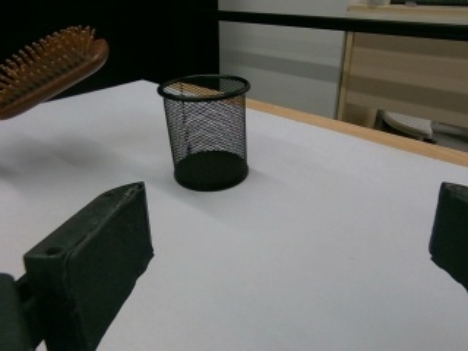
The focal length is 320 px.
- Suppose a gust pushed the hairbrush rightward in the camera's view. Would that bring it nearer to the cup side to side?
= yes
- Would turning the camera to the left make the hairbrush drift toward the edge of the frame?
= no
